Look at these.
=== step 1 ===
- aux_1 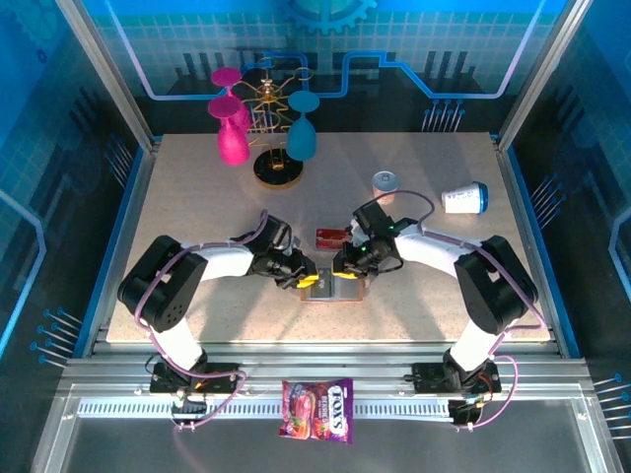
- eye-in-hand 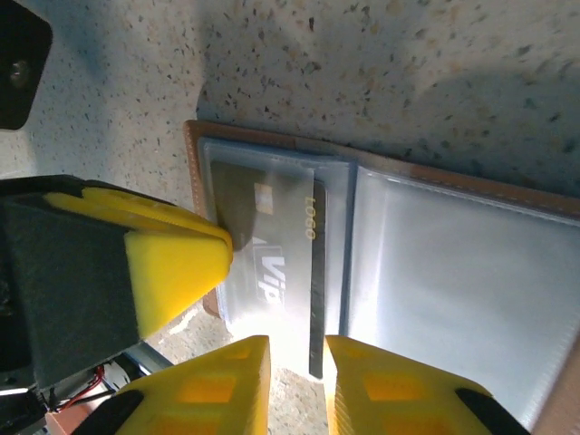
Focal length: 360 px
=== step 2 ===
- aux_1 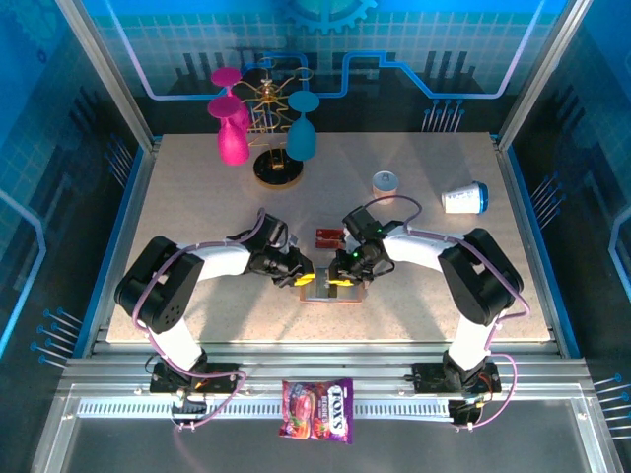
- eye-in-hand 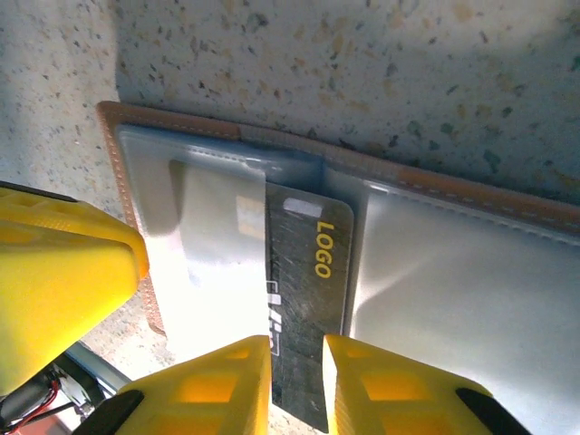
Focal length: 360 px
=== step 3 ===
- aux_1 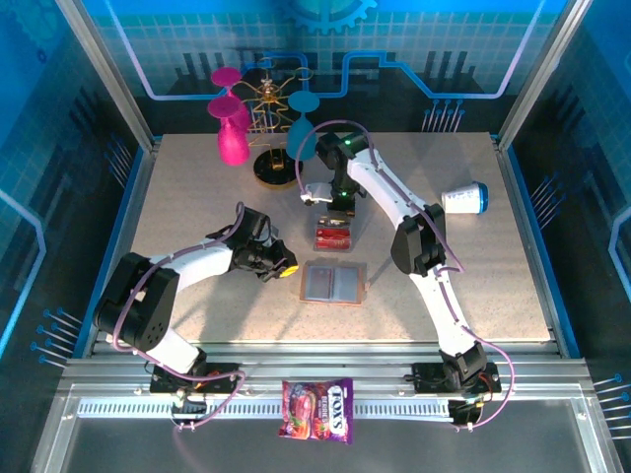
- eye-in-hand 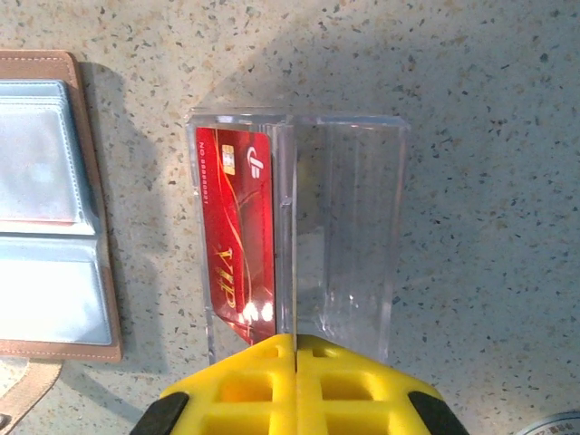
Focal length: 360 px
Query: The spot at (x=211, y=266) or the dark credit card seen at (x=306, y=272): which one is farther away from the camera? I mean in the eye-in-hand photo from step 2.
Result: The spot at (x=211, y=266) is further away.
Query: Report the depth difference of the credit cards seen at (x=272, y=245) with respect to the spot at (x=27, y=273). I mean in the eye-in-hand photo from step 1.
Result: The credit cards seen at (x=272, y=245) sits 0.033 meters further back.
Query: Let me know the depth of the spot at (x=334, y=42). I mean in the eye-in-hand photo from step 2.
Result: 0.070 meters, roughly.
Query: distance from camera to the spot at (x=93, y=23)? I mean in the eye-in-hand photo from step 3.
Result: Approximately 0.149 meters.
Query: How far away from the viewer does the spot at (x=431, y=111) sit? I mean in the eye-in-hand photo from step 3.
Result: It's 0.149 meters away.
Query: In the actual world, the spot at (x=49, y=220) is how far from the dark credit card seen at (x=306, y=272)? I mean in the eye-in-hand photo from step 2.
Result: Roughly 0.079 meters in a straight line.
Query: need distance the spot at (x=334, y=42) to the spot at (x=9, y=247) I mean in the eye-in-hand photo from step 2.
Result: Roughly 0.084 meters.
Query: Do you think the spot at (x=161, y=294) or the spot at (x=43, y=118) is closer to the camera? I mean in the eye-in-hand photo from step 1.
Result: Looks like the spot at (x=161, y=294).
